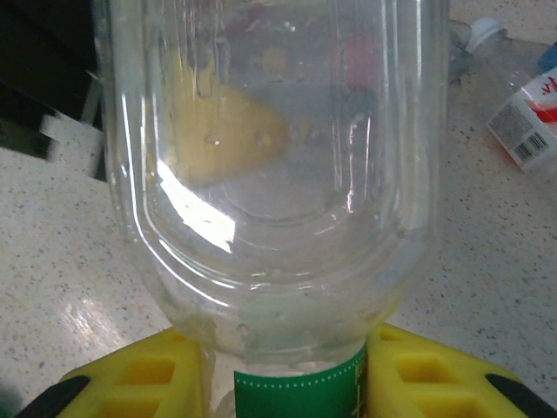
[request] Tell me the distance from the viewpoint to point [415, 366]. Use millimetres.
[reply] roughly 67 millimetres
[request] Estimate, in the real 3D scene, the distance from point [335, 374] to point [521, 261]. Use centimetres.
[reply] roughly 26.1 centimetres
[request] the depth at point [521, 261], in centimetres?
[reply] roughly 25.8 centimetres
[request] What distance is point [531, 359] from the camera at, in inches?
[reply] roughly 9.4 inches
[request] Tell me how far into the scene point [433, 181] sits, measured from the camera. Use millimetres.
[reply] roughly 269 millimetres
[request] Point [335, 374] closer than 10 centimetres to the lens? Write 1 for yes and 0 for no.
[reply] 1
